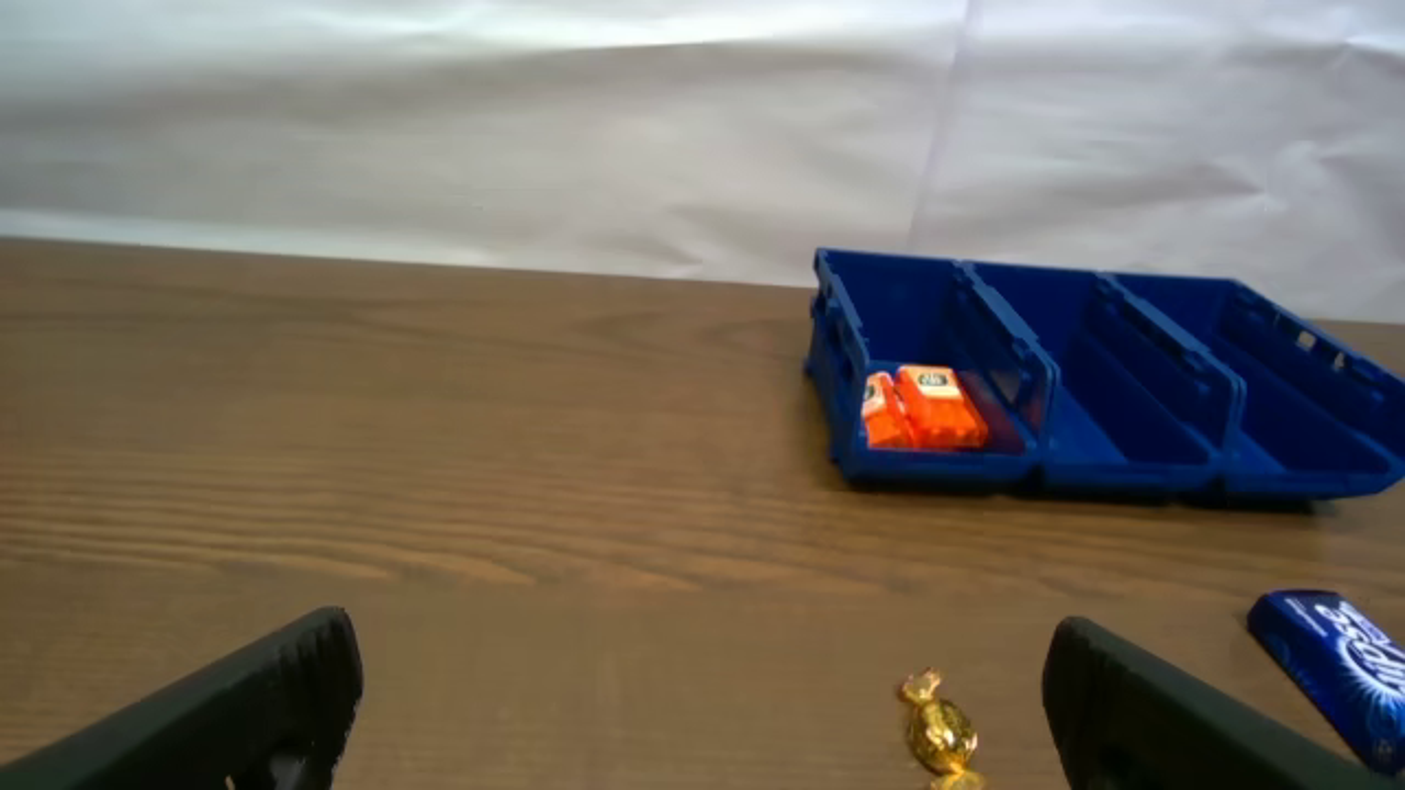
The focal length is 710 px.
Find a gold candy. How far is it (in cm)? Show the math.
Location: (938, 725)
Opposite edges: (911, 749), (970, 720)
Size in the image = √((970 - 911)² + (749 - 720)²) = 66 px
Actual size ≈ 2.5 cm
Distance from the camera = focal length · actual size / size in the image = 710 · 2.5 / 66 = 26.9 cm
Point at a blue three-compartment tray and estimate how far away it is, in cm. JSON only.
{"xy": [1158, 387], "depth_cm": 41.1}
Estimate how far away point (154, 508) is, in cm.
33.7
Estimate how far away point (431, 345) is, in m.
0.485
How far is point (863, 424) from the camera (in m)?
0.373
